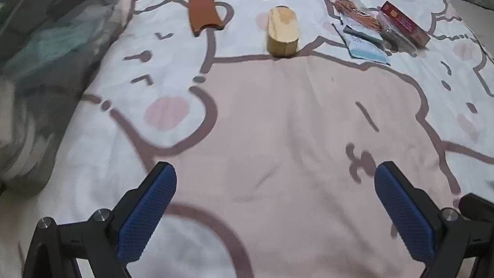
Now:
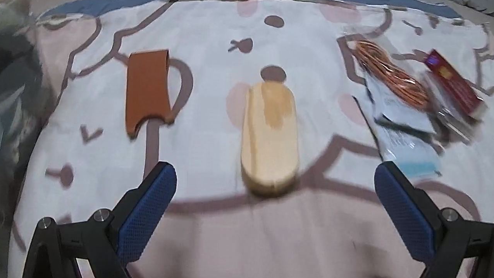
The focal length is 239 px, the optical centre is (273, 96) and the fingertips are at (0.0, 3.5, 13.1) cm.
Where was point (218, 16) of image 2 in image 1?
out of view
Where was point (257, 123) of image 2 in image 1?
[276, 21]
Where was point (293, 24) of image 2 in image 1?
out of view
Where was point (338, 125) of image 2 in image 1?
[321, 33]
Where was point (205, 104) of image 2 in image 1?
[242, 20]
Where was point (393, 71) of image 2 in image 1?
[357, 11]
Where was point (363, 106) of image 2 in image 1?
[337, 27]
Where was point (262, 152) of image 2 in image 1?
[279, 31]
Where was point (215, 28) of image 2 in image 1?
out of view
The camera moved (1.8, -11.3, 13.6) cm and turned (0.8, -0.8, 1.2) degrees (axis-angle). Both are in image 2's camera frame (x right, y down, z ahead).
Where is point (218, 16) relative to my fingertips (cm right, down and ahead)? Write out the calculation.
Same point in image 1: out of view, so can't triangulate
Estimated depth ≈ 28.1 cm
Right of the camera ≈ -6.8 cm
Down from the camera ≈ -10.0 cm
Offset = (right, down, depth) − fingertips = (-6.8, -10.0, 28.1) − (0.0, 3.5, 13.1) = (-6.8, -13.5, 15.0) cm
Between the fingers? no
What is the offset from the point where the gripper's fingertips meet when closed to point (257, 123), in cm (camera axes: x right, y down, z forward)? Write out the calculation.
Same point in image 1: (276, 21)
Lens distortion: small
Corrected for the turn = (276, 21) rotated by (-0.8, 0.8, -1.2) degrees = (278, 25)
Disparity in y = 25 − 123 = -98 px
Pixels from centre = 25 − 96 = -71 px
Depth = (focal length × move down − pixels from centre × move ahead) ÷ disparity = (239 × (-11.3) − (-71) × 13.6) ÷ (-98) = (-2700.7 − (-965.6)) ÷ (-98) = -1735.1 ÷ (-98) = 17.7 cm
Right of the camera = (x − centre x) × depth ÷ focal length = (257 − 273) × 17.7 ÷ 239 = -1.2 cm
Down from the camera = (y − centre y) × depth ÷ focal length = (123 − 96) × 17.7 ÷ 239 = 2.0 cm
Offset = (right, down, depth) − fingertips = (-1.2, 2.0, 17.7) − (0.0, 3.5, 13.1) = (-1.2, -1.5, 4.6) cm
Between the fingers? no
